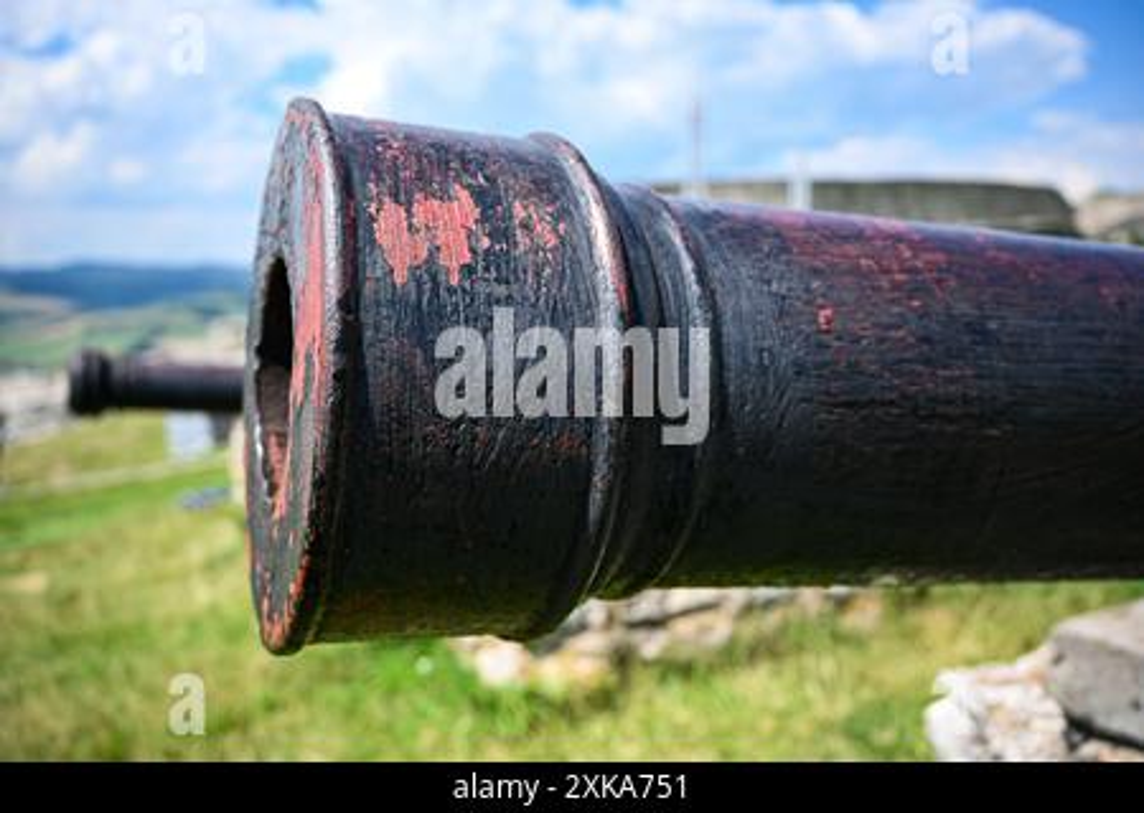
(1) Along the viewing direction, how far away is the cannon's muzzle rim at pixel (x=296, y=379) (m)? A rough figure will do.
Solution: 0.77 m
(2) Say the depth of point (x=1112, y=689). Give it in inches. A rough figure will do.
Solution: 57 in
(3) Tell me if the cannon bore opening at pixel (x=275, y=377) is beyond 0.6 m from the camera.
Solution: yes
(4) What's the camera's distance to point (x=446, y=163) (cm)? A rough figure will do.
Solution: 79 cm
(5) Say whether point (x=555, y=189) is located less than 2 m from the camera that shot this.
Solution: yes
